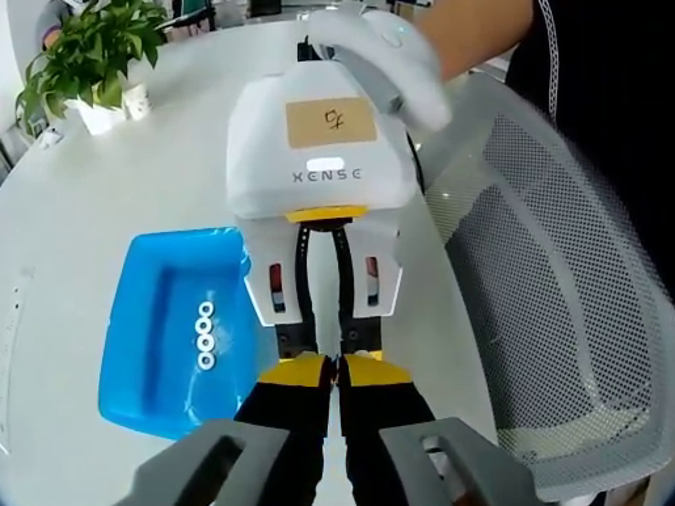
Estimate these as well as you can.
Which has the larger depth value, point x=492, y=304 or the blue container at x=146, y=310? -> Point x=492, y=304
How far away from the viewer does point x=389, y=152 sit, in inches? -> Roughly 3.0 in
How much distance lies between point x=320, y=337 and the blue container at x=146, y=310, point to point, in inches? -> Roughly 6.4 in
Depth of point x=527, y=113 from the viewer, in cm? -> Roughly 21.3 cm
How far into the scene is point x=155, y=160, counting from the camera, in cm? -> Roughly 35.2 cm
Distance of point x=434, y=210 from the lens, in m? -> Roughly 0.351 m
